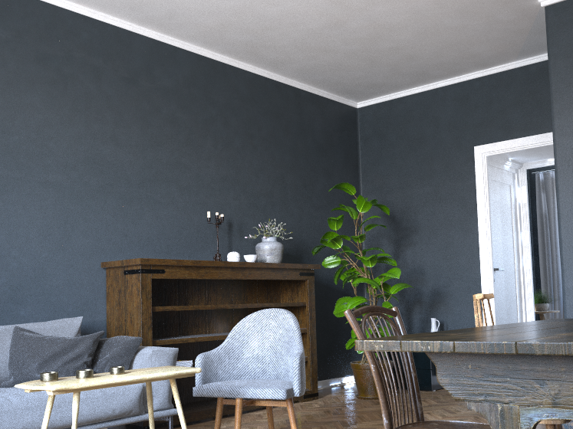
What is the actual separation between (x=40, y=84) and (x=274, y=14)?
5.76ft

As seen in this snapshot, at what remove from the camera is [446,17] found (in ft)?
17.4

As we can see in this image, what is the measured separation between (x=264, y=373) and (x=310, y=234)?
2.89 m

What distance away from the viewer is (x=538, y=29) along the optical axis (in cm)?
556

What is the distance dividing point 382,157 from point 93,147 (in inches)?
130

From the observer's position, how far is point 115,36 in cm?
518

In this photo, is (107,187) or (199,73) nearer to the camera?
(107,187)

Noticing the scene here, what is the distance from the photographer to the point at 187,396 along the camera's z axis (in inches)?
206

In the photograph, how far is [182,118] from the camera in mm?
5583

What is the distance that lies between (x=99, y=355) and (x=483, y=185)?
3.96m

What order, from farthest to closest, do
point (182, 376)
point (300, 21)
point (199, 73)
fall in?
point (199, 73) → point (300, 21) → point (182, 376)

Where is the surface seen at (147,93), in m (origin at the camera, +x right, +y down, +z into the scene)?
(-1.07, -0.93, 5.35)

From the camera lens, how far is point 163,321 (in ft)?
16.9

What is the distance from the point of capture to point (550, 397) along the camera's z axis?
5.62 feet

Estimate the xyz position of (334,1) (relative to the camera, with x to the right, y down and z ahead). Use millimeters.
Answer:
(351, -1535, 4987)

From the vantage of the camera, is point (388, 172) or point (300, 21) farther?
point (388, 172)

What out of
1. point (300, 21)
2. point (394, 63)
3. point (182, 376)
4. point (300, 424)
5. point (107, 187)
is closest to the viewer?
point (182, 376)

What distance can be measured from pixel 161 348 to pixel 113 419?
505 mm

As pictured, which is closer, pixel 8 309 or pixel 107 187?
pixel 8 309

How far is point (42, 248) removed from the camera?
4.54 metres

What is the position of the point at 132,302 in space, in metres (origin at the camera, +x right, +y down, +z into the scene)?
(-1.05, 0.60, 4.63)

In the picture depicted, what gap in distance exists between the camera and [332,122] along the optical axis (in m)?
7.12

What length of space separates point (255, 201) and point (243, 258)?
0.55 meters
